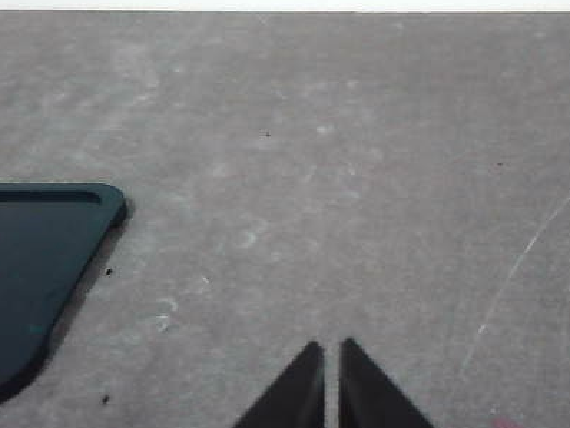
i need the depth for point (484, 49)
57.5 cm
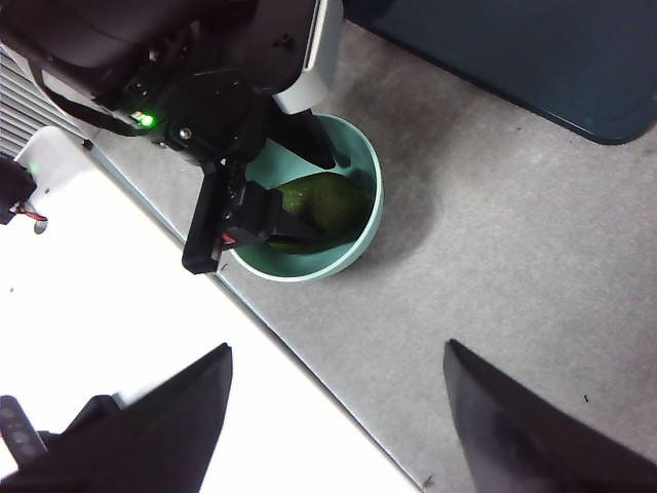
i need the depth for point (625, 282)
27.8 cm
